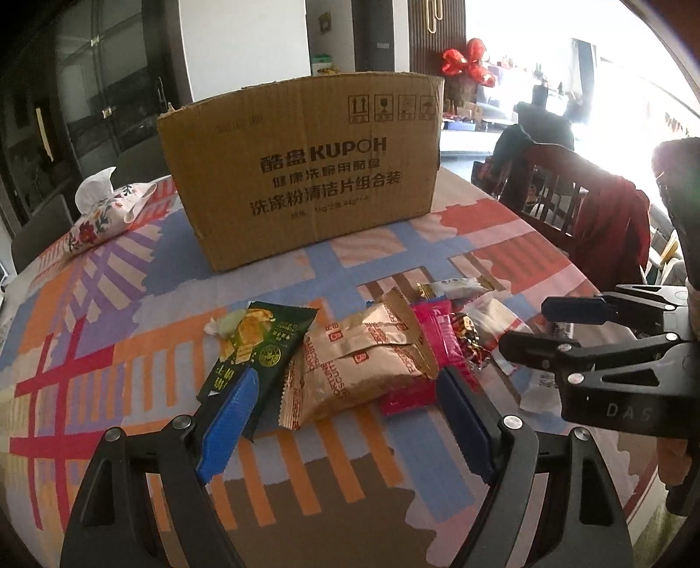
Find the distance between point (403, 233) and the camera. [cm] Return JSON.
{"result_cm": 25.7}
